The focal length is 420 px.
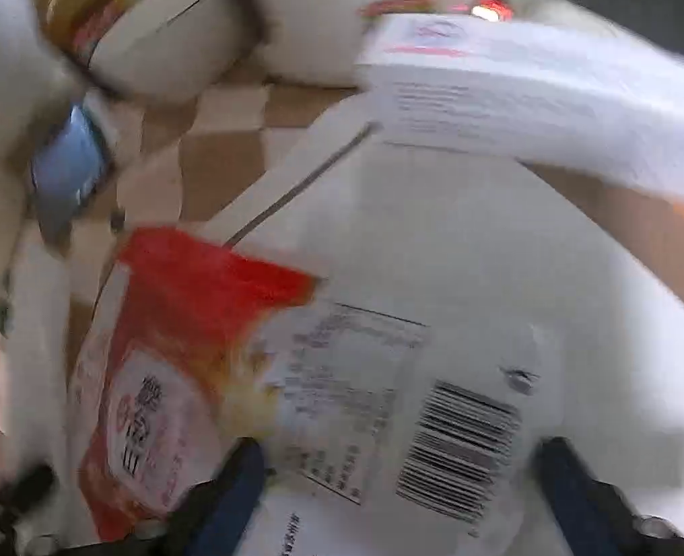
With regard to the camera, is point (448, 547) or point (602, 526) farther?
point (448, 547)

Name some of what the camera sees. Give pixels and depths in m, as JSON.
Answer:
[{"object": "bag", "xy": [377, 483], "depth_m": 0.098}]

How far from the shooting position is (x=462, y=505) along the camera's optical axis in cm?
9.0

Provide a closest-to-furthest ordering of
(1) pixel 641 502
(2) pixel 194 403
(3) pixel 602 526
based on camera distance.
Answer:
(3) pixel 602 526
(1) pixel 641 502
(2) pixel 194 403

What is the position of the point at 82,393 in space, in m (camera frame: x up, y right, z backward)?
(-0.047, -0.122, -0.160)

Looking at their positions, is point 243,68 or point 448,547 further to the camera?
point 243,68

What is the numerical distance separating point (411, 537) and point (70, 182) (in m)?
0.284

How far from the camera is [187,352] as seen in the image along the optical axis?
0.137 meters

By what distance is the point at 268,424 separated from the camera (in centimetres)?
11.5

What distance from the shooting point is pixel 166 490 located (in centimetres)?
12.0

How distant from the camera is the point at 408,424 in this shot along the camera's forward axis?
0.335ft

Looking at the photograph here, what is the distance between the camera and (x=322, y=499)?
10.1 centimetres

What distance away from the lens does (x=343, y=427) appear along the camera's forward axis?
4.21 inches

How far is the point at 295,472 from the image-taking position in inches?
4.20

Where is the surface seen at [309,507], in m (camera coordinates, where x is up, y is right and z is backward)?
(-0.061, -0.011, -0.100)

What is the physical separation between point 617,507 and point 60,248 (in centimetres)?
28.5
